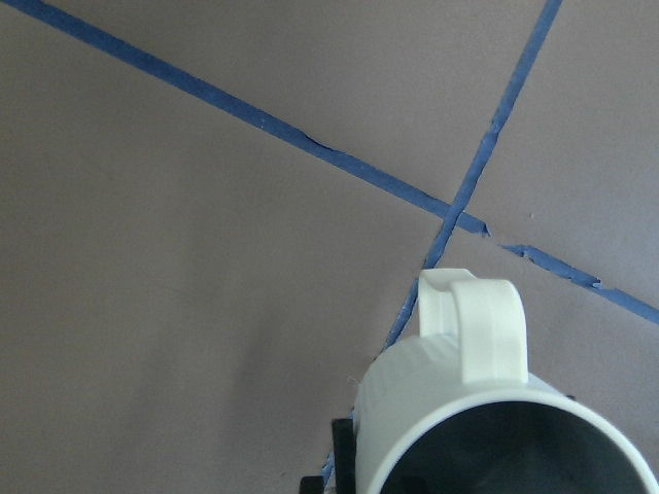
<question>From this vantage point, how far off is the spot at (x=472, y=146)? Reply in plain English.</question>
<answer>I'd estimate 30.7 cm.</answer>
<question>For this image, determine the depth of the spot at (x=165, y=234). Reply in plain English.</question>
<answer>It's roughly 28.3 cm from the lens.</answer>
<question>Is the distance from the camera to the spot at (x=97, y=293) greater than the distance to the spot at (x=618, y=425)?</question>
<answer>nope</answer>
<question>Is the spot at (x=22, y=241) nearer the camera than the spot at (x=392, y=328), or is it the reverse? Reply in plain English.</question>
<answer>The spot at (x=22, y=241) is in front.</answer>
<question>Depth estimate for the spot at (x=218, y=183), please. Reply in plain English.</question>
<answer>About 28.3 cm.</answer>
